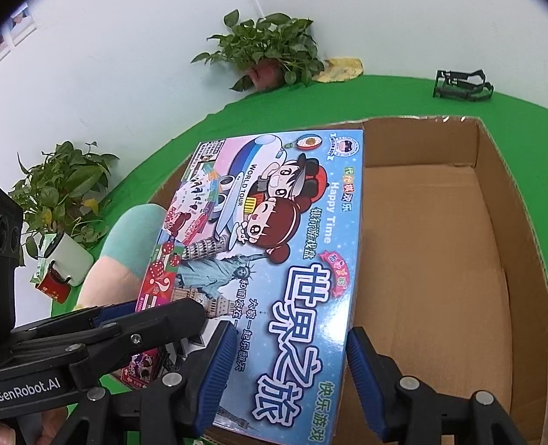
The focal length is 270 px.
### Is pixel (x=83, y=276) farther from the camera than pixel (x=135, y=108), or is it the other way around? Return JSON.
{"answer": "pixel (x=135, y=108)"}

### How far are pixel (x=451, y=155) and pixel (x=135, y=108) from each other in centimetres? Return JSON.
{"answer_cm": 103.5}

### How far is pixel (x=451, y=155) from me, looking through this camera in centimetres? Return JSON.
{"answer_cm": 28.5}

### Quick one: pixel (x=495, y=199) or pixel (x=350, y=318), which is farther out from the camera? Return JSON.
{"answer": "pixel (x=495, y=199)"}

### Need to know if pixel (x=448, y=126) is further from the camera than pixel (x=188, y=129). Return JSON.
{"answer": false}

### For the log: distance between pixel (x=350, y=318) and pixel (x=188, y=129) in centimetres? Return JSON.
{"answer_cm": 109.5}

